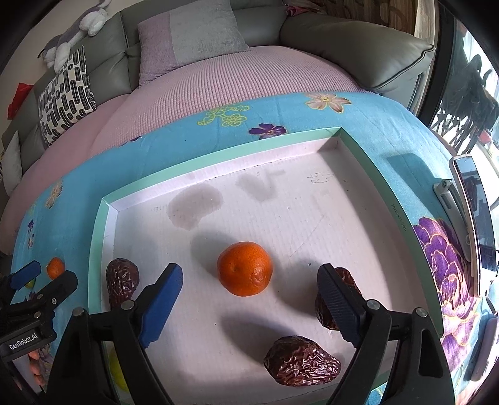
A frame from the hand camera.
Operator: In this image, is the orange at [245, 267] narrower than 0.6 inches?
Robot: No.
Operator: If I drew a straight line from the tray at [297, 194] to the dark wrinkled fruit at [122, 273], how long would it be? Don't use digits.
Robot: Seven inches.
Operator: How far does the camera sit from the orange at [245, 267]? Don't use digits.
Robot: Five inches.
